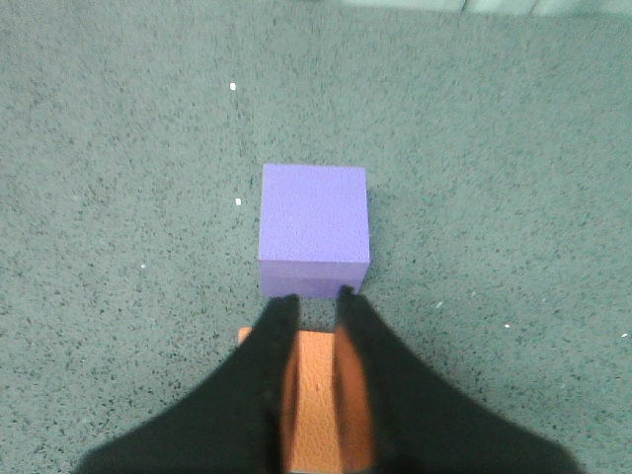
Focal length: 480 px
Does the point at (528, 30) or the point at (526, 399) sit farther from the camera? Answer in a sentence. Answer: Given the point at (528, 30) and the point at (526, 399), the farther one from the lens is the point at (528, 30).
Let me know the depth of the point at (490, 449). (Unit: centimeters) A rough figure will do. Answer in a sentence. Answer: Seen from the camera, the point at (490, 449) lies at a depth of 6 centimeters.
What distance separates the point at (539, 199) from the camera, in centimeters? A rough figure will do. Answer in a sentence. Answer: The camera is separated from the point at (539, 199) by 36 centimeters.
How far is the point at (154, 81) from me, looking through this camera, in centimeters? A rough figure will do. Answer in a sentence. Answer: By my estimate, the point at (154, 81) is 39 centimeters from the camera.
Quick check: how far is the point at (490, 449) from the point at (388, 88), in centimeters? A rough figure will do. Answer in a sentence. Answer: In the real scene, the point at (490, 449) and the point at (388, 88) are separated by 36 centimeters, point to point.
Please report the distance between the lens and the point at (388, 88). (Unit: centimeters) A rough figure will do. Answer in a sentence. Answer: The point at (388, 88) sits 40 centimeters from the camera.
